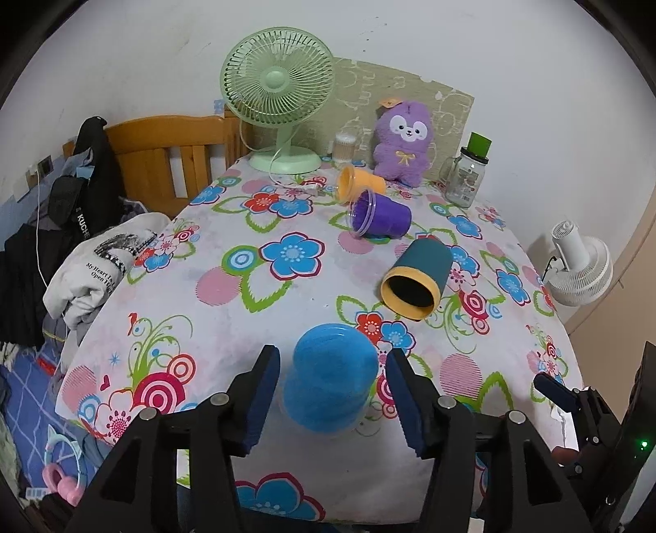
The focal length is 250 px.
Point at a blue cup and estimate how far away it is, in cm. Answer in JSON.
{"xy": [331, 375], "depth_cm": 13.6}
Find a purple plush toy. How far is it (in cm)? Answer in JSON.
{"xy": [404, 144], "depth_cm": 49.3}
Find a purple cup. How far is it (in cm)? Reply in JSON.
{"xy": [379, 215], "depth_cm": 33.3}
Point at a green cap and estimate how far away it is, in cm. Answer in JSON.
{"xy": [479, 144], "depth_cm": 42.4}
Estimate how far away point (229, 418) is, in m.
0.069
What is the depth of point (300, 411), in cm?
15.1
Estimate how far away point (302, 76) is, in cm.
32.9
